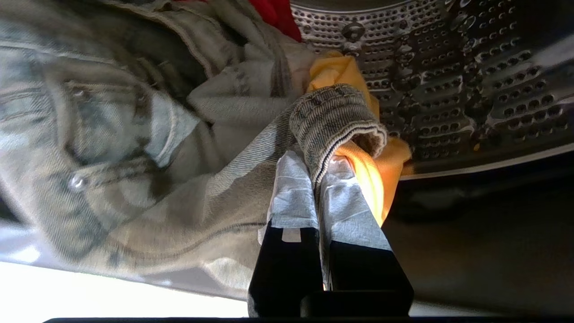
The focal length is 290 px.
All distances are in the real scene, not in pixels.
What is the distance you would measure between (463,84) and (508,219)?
18.8cm

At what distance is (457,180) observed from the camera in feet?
0.775

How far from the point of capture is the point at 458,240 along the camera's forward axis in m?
0.215

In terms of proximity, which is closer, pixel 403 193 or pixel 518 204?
pixel 518 204

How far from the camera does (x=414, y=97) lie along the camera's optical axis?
0.362 m

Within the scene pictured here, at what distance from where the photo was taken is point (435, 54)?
371mm

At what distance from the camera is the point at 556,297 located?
0.166 m

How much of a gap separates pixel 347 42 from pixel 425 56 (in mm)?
116

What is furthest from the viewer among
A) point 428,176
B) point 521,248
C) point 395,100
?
point 395,100

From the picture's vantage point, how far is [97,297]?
255 millimetres

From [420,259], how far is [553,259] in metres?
0.078

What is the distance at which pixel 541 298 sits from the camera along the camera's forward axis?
171 mm

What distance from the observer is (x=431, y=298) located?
0.689 ft

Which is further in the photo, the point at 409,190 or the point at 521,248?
the point at 409,190

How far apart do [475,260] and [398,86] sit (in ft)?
0.806

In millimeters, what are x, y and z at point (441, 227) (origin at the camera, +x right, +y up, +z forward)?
(120, -51, 226)

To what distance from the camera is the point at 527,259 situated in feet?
0.602

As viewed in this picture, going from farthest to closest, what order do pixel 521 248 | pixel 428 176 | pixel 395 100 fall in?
pixel 395 100, pixel 428 176, pixel 521 248

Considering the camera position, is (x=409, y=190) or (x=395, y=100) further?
(x=395, y=100)

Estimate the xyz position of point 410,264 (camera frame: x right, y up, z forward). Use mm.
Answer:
(95, -80, 226)

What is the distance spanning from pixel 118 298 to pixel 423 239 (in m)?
0.272

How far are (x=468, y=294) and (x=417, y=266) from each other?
0.121ft

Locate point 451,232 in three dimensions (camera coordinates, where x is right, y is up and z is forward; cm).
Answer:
(12.4, -5.3, 22.0)
